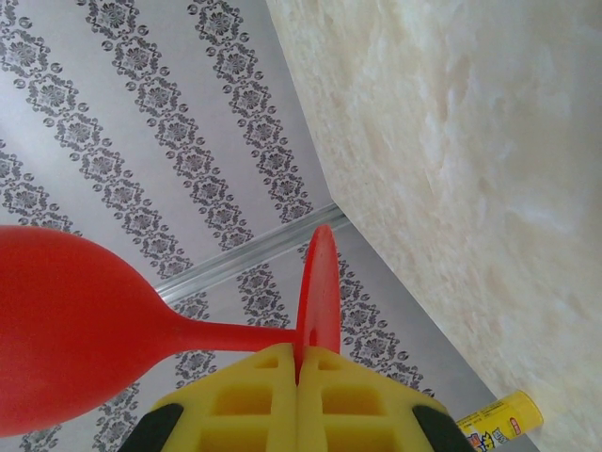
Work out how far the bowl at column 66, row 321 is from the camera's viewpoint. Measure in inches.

4.6

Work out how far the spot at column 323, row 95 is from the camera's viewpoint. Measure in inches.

18.0

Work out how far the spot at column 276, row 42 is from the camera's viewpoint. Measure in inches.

22.8

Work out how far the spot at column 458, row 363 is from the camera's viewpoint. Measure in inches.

18.3

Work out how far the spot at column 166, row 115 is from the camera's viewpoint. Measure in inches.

23.4

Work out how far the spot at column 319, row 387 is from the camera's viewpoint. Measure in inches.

2.7

